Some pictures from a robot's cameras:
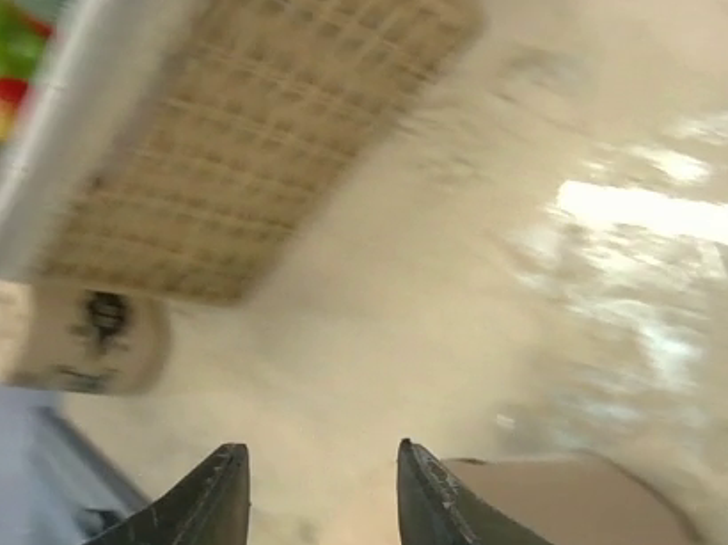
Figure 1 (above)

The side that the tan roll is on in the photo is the left.
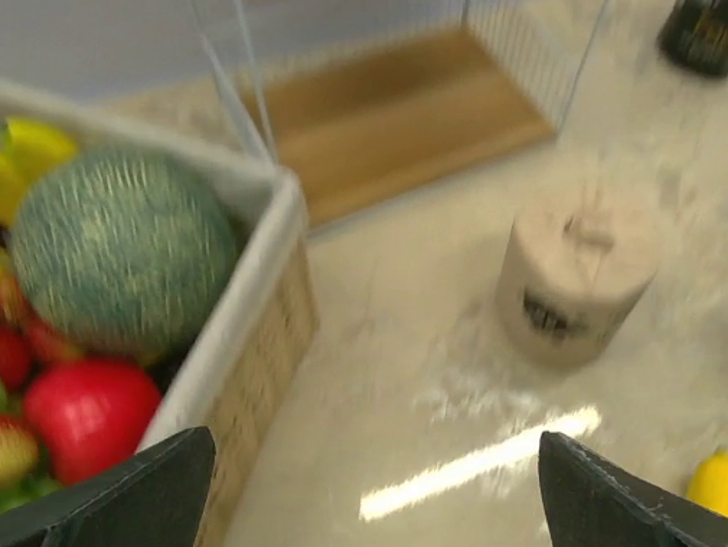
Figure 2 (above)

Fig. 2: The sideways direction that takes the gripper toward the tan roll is right.
